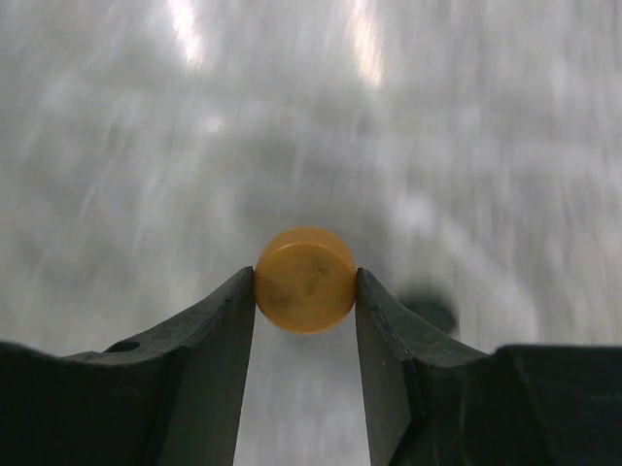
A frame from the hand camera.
With the gripper opened to 50 mm, will the orange-gold cap fit between the fingers?
A) Yes B) No
-> A
